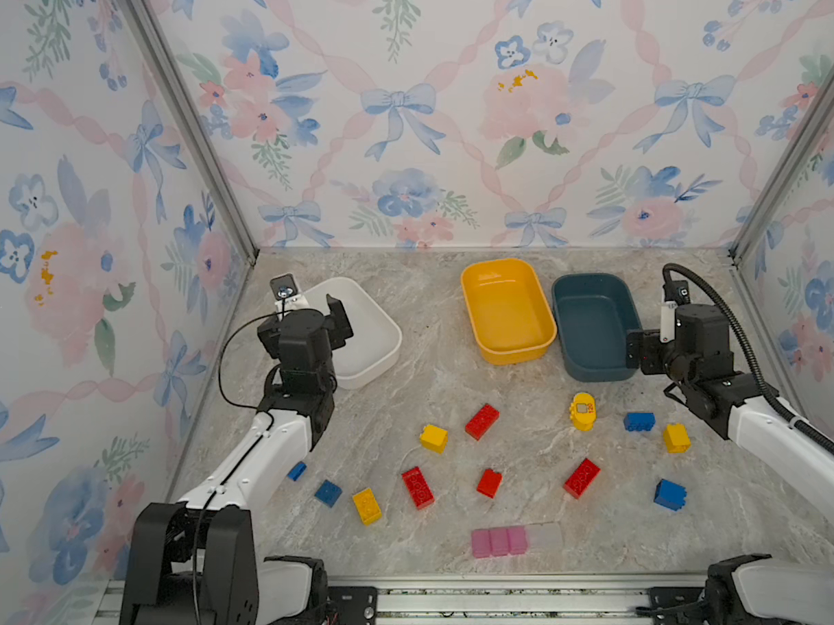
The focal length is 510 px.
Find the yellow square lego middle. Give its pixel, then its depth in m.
(433, 438), 0.909 m
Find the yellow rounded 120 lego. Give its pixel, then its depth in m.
(584, 404), 0.945 m
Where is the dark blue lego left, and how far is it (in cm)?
(328, 493), 85.8 cm
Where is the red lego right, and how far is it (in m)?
(586, 469), 0.880 m
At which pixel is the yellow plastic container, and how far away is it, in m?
(507, 307), 1.167 m
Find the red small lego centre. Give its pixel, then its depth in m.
(490, 480), 0.881 m
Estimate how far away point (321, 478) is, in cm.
88.6
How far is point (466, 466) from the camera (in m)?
0.905
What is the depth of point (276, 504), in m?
0.862
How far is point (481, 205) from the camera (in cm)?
116.9
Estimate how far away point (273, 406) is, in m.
0.629
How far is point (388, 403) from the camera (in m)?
0.980
